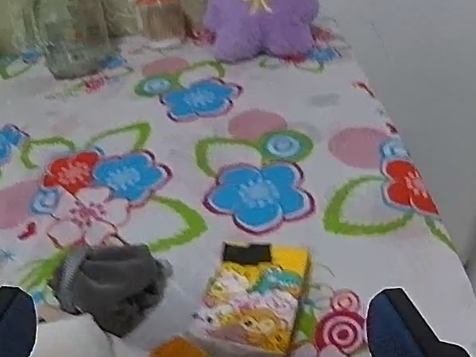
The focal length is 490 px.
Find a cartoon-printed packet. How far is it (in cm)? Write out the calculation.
Pixel: (245, 320)
Edges: (205, 291), (297, 314)
Size in the image = √((297 − 205)² + (314 − 291)²) = 95 px
True size ≈ 5.0 cm
Distance from the camera = focal length × true size ÷ size in the image = 490 × 5.0 ÷ 95 = 25.8 cm
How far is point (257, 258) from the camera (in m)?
0.272
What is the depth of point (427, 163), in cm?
81.7
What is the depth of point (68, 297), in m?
0.262
